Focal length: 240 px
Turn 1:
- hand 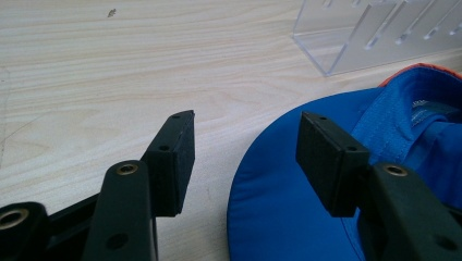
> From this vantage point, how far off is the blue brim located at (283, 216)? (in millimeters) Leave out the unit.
117
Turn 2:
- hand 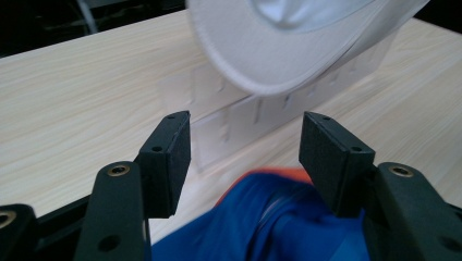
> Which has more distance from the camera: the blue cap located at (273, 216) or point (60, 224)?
blue cap located at (273, 216)
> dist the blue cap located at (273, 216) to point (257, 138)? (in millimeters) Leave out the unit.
100
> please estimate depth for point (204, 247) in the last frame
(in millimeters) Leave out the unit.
157
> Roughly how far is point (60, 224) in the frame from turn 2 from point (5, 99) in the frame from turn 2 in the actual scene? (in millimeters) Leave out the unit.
349
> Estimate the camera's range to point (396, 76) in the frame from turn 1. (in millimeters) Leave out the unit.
157
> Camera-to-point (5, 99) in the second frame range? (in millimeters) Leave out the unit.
302
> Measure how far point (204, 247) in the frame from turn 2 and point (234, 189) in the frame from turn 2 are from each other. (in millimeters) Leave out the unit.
43
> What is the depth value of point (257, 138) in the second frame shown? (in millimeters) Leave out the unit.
257
